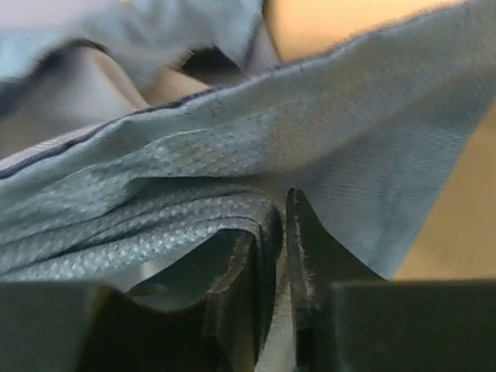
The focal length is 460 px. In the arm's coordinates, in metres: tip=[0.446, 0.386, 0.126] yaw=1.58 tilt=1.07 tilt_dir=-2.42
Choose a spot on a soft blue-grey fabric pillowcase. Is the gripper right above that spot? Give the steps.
Soft blue-grey fabric pillowcase: pixel (326, 139)
Spot straight below the gripper: (355, 182)
Gap right in the picture: about 0.001 m
Gap up in the picture: about 0.018 m
Picture right, in the arm's axes = (cos(yaw), sin(yaw)) = (cos(1.58), sin(1.58)) = (-0.009, 1.000)
Picture up, in the arm's axes = (-sin(yaw), cos(yaw)) = (-1.000, -0.009)
Move = gap right * picture right + gap up * picture up = 0.001 * (-0.009, 1.000) + 0.018 * (-1.000, -0.009) = (-0.018, 0.001) m
Goal = tip + move = (0.446, 0.386) + (-0.018, 0.001) = (0.428, 0.387) m
Distance to move = sqrt((-0.018)^2 + 0.001^2) = 0.018 m
Lined up (within 0.02 m)? 0.018 < 0.02, so yes
